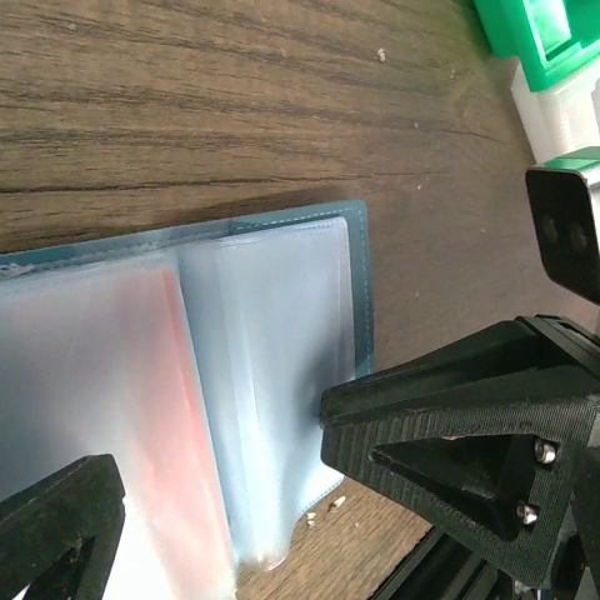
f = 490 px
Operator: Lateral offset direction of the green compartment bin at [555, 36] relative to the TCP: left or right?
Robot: Right
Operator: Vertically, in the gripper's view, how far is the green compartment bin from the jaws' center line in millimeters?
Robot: 91 mm up
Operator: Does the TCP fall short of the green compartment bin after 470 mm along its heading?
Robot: No
